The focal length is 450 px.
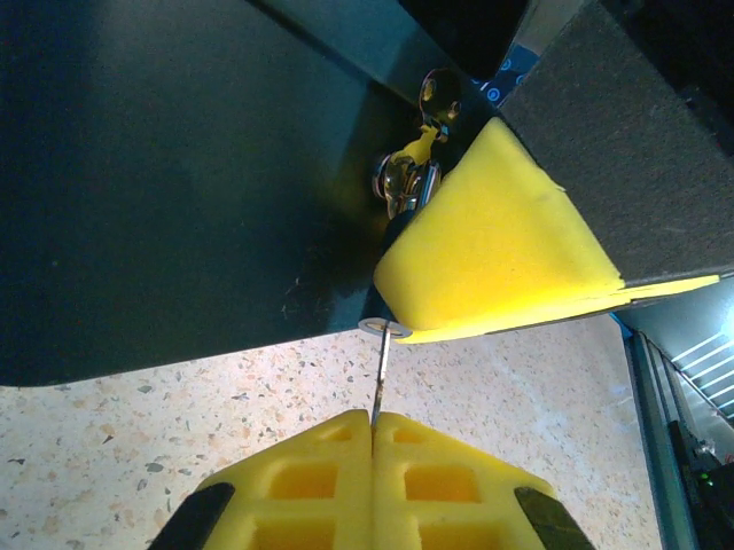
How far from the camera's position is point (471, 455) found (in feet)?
0.238

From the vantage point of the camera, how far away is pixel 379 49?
82mm

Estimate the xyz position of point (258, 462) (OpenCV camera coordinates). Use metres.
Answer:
(-0.017, 0.030, 0.071)

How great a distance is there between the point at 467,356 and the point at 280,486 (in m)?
0.239

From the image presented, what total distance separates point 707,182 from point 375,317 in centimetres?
6.2

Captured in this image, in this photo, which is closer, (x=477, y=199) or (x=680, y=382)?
(x=477, y=199)

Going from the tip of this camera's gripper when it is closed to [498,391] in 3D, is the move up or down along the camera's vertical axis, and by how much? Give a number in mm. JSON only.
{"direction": "down", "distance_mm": 43}

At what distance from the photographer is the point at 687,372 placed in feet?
2.120

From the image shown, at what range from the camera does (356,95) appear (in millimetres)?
83

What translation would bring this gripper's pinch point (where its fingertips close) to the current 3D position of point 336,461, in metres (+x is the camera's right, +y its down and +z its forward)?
(-0.006, -0.004, -0.021)

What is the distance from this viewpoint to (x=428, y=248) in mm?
82

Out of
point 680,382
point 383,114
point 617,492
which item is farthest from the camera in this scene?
point 680,382

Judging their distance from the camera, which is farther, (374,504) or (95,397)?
(95,397)

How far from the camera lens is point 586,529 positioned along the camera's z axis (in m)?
0.253

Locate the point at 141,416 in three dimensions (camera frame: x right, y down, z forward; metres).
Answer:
(-0.072, 0.046, 0.142)

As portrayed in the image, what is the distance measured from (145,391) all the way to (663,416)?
0.527m

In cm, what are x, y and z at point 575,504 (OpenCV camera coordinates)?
(12.4, 13.7, 26.3)

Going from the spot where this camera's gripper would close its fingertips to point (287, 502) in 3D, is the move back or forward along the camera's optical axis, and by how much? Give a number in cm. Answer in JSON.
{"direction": "back", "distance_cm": 3.2}

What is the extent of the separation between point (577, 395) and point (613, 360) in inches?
6.17

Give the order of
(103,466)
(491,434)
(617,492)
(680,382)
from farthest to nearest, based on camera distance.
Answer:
(680,382) → (617,492) → (491,434) → (103,466)

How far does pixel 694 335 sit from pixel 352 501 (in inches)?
29.05

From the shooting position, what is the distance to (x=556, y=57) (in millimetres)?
77

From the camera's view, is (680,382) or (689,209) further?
(680,382)

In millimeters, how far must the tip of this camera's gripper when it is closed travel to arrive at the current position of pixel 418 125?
69

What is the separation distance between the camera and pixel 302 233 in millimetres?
84

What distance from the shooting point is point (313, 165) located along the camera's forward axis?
0.265 feet

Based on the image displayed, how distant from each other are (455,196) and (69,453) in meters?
0.126
